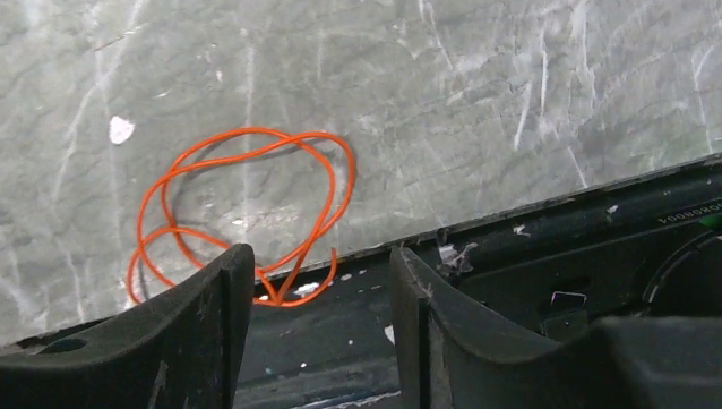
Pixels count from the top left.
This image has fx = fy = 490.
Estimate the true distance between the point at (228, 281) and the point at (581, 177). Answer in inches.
around 5.5 inches
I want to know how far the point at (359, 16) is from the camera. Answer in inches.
around 6.5 inches
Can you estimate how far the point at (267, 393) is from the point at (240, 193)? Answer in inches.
around 3.7 inches
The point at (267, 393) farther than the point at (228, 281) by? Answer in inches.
around 4.1 inches
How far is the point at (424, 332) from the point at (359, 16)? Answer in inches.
around 4.6 inches
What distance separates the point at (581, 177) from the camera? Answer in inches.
around 7.5 inches
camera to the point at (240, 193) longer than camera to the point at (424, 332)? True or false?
true
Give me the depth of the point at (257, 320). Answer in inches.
around 8.2 inches
